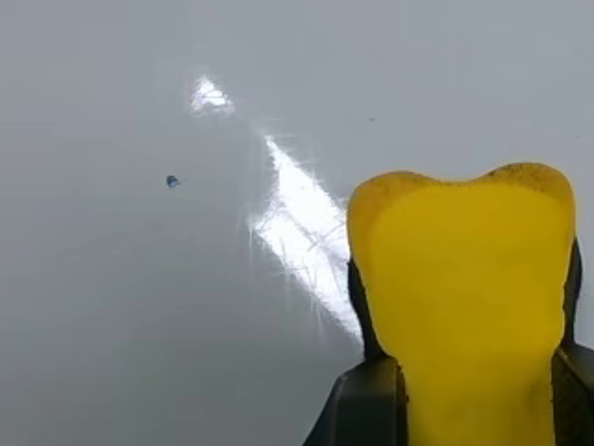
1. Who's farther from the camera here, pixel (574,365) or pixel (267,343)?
pixel (267,343)
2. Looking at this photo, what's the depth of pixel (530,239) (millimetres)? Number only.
99
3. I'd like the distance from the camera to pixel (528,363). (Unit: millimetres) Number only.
93
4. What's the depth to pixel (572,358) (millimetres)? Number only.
90
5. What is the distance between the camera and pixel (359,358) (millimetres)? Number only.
123
